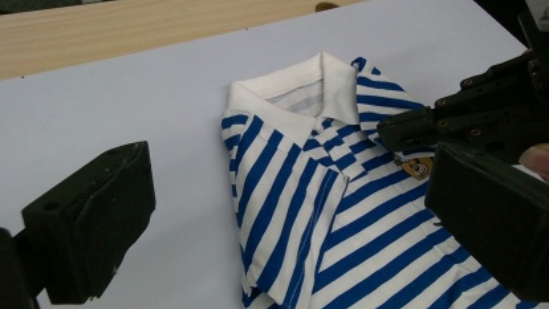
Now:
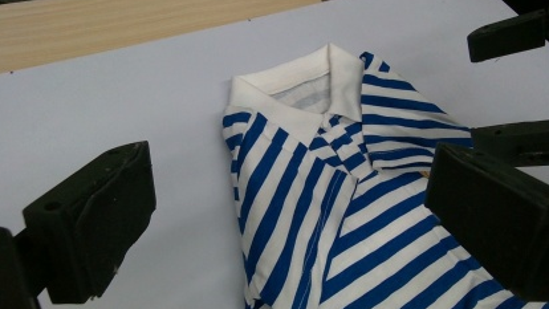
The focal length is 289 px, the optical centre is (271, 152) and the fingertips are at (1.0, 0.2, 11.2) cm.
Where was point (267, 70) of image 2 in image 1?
[263, 76]
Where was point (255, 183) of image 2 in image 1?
[252, 180]
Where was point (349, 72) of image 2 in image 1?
[341, 78]
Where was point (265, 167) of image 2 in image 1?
[262, 166]
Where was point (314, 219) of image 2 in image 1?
[308, 215]
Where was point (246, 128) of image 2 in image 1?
[243, 130]
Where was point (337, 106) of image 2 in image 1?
[329, 110]
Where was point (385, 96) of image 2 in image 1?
[378, 96]
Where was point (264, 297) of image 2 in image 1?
[260, 285]
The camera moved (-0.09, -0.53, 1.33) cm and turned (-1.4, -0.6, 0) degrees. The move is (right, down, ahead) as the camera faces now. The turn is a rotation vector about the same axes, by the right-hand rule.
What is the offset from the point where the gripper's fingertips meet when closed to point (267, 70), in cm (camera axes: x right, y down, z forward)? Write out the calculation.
In image 1: (263, 76)
Lens distortion: small
Corrected for the turn = (263, 76) rotated by (1.4, 0.6, 0) degrees = (266, 68)
Parallax in y = 68 - 70 = -2 px, too small to triangulate
Depth ~ 25.1 cm
Right of the camera = (x - centre x) * depth / focal length = (267 - 271) * 25.1 / 289 = -0.3 cm
Down from the camera = (y - centre y) * depth / focal length = (70 - 152) * 25.1 / 289 = -7.1 cm
From the fingertips = (right, down, depth) - fingertips = (-0.3, -7.1, 25.1) - (1.0, 0.2, 11.2) = (-1.3, -7.3, 13.9) cm
Between the fingers? no
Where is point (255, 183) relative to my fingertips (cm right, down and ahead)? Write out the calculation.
In image 1: (252, 180)
Lens distortion: small
Corrected for the turn = (252, 180) rotated by (1.4, 0.6, 0) degrees = (255, 173)
Parallax in y = 173 - 183 = -10 px
Pixels from centre = 173 - 152 = 21 px
Depth = (focal length * move down - pixels from centre * move ahead) / parallax = (289 * (-0.53) - 21 * 1.33) / (-10) = (-153.17 - 27.93) / (-10) = -181.1 / (-10) = 18.1 cm
Right of the camera = (x - centre x) * depth / focal length = (255 - 271) * 18.1 / 289 = -1.0 cm
Down from the camera = (y - centre y) * depth / focal length = (183 - 152) * 18.1 / 289 = 1.9 cm
From the fingertips = (right, down, depth) - fingertips = (-1.0, 1.9, 18.1) - (1.0, 0.2, 11.2) = (-2.0, 1.7, 6.9) cm
Between the fingers? no
